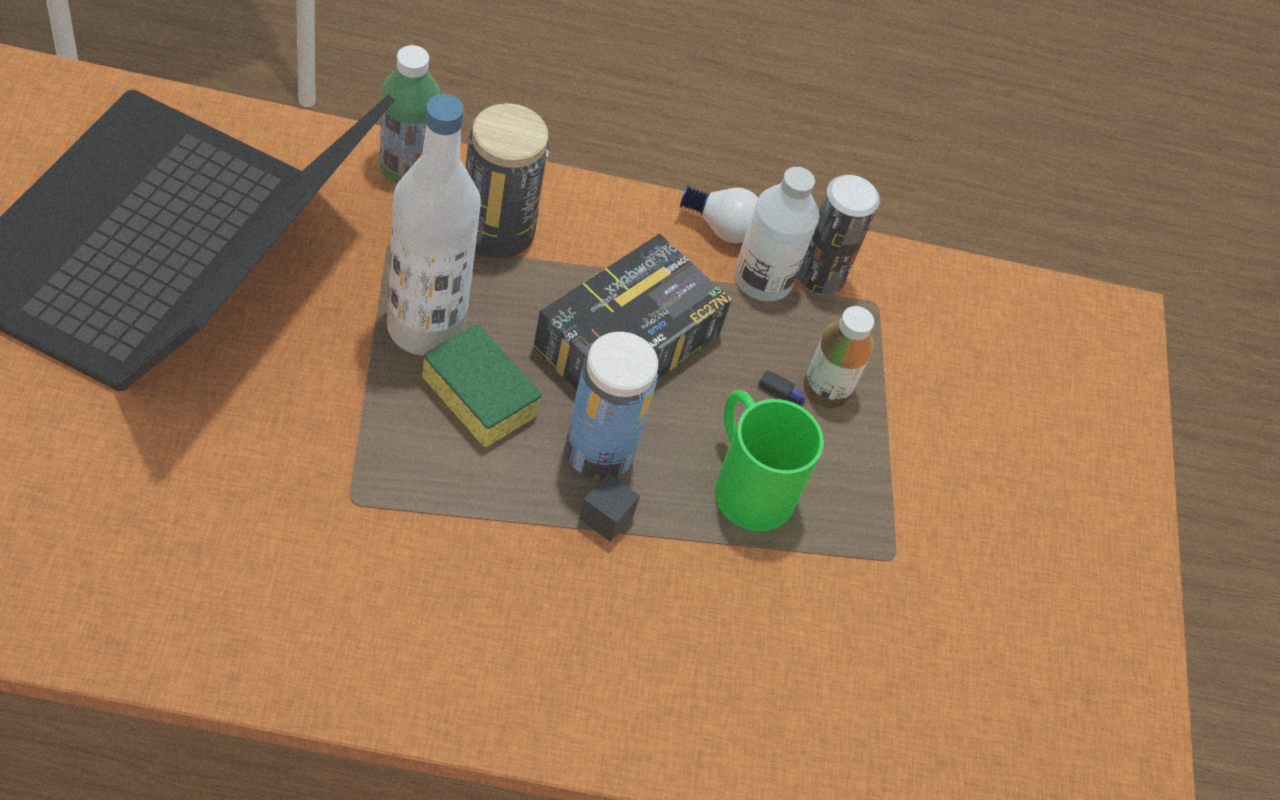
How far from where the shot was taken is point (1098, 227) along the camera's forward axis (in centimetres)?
283.0

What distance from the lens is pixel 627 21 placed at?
2927mm

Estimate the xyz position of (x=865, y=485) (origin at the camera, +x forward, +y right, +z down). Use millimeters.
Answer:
(1543, 216, 82)

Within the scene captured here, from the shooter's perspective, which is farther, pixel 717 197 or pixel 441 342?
pixel 717 197

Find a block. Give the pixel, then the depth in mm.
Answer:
(609, 507), 1441 mm

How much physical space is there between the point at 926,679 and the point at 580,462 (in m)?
0.368

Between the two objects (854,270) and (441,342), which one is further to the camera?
(854,270)

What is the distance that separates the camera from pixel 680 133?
2.793m

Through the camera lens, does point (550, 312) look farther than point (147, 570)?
Yes

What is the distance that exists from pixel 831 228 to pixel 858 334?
0.134m

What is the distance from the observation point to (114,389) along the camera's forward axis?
1.467 meters

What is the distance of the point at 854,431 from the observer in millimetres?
1576

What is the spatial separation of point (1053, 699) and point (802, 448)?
1.045 ft

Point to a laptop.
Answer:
(145,235)

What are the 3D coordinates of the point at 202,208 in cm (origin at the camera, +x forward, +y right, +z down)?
(158.5, -43.1, -18.9)

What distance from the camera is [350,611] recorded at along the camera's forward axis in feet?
4.549

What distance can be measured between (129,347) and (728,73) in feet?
5.367

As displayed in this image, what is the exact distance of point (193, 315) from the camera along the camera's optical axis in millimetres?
1362

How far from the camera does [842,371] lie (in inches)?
60.44
